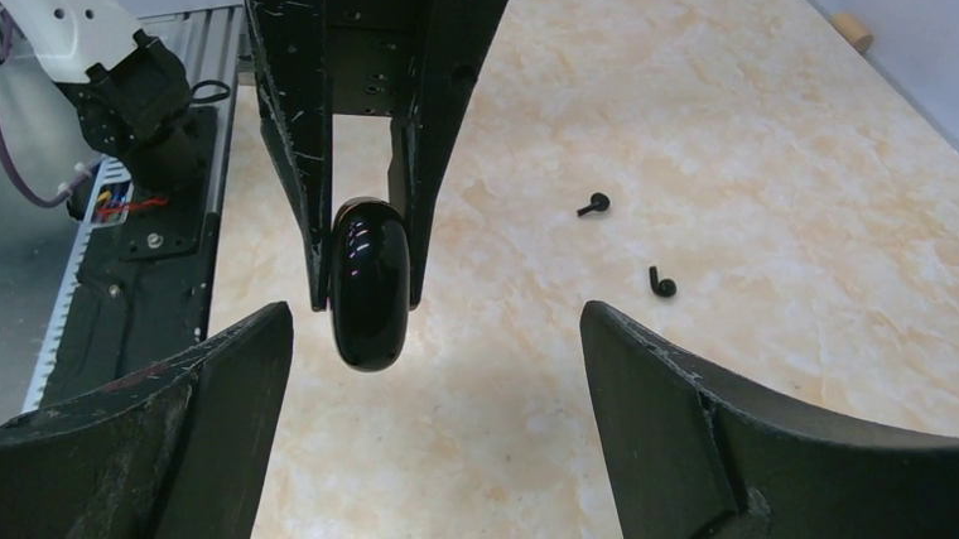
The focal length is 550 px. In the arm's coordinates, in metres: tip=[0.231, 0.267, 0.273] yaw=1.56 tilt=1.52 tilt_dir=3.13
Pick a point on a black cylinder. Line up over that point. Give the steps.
Black cylinder: at (371, 260)
Spot straight below the gripper: (452, 514)
Gap right in the image ~ -0.019 m
Gap up in the image ~ 0.016 m
Image right, in the arm's axes = (cos(yaw), sin(yaw)) = (cos(1.56), sin(1.56)) = (0.011, 1.000)
Image up, in the arm's axes = (-sin(yaw), cos(yaw)) = (-1.000, 0.011)
Move = gap right * image right + gap up * image up = -0.019 * (0.011, 1.000) + 0.016 * (-1.000, 0.011) = (-0.016, -0.019) m
Target = tip + move = (0.231, 0.267) + (-0.016, -0.019) = (0.215, 0.248) m
Distance to move = sqrt((-0.016)**2 + (-0.019)**2) = 0.025 m
Lined up before moving (within 0.02 m)? 0.025 >= 0.02, so no
